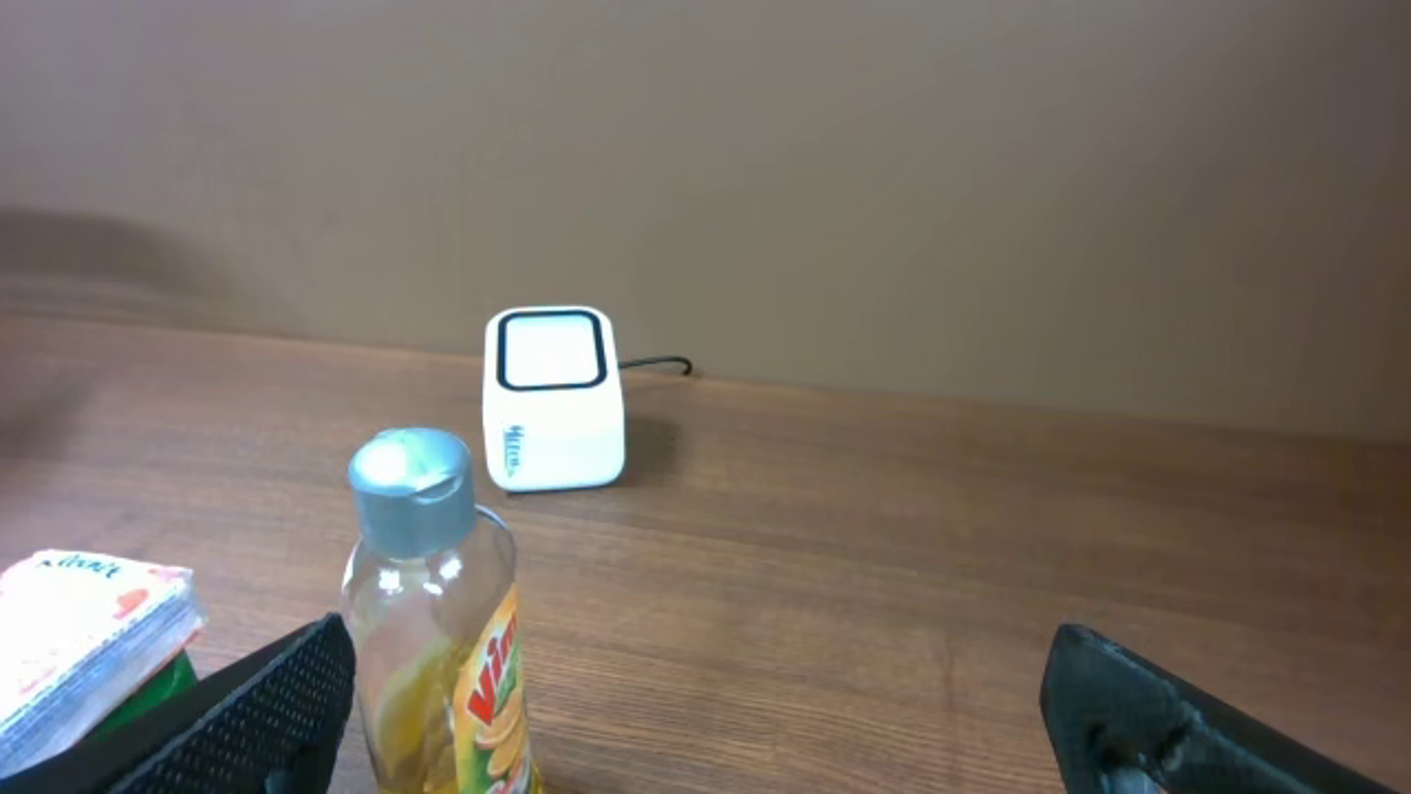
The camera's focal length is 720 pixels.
How far away does the white scanner at [556, 431] sit from the point where this was shot?
around 45.4 centimeters
How wide does the white scanner at [556, 431] measure?
around 8.7 centimeters
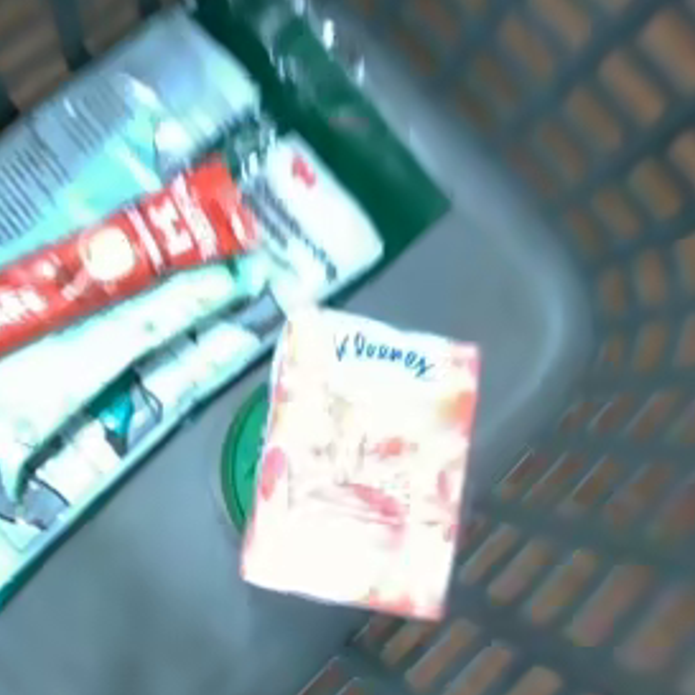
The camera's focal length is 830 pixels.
How far away does the pink-and-white packet at [375, 383] sit from the point where this was shot?
around 22.1 centimeters
How wide does the pink-and-white packet at [375, 383] measure?
around 5.5 centimeters
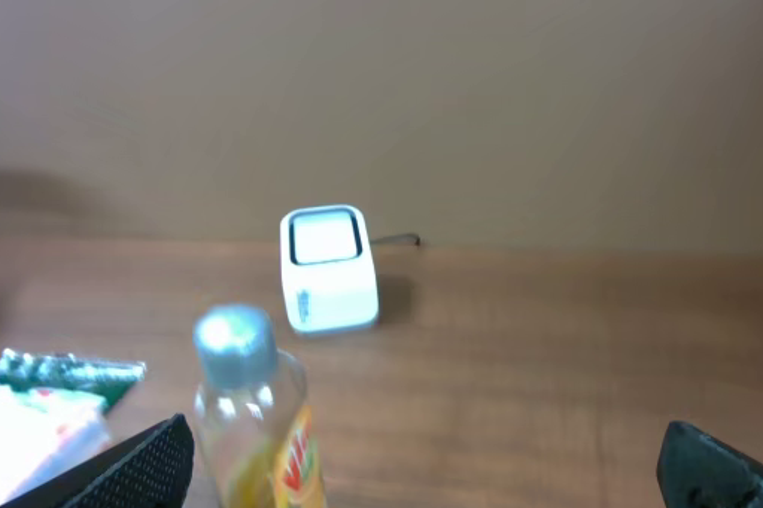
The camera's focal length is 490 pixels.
How far away does the white scanner at [330, 280] sit from the point where this was shot?
around 46.2 centimeters
